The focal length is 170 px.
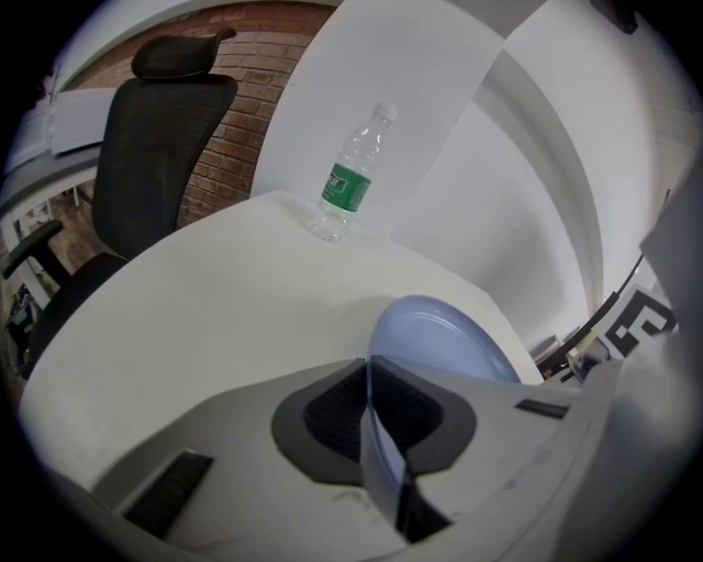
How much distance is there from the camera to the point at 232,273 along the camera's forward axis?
5.42 inches

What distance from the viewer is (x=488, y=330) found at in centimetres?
31.6

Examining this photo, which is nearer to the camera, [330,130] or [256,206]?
[256,206]

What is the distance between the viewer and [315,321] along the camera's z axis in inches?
5.90

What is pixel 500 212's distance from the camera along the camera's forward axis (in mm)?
503

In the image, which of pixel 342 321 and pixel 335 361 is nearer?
pixel 335 361

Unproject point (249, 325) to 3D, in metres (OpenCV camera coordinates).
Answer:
(-0.085, 0.038, 0.115)

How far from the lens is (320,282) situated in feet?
0.631

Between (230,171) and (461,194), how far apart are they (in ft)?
2.830

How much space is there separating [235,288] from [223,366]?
7.1cm

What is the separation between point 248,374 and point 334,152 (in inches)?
16.99

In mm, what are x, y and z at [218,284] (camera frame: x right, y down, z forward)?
(-124, 7, 122)

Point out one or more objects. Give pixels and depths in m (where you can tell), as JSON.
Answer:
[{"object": "black office chair", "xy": [155, 143]}, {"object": "green label", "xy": [353, 176], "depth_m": 0.218}]

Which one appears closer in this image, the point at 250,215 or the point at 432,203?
the point at 250,215

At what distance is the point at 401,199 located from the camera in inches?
15.30

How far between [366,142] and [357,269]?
0.636 ft

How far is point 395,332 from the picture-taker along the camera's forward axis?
0.159 metres

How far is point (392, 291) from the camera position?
25.3 centimetres
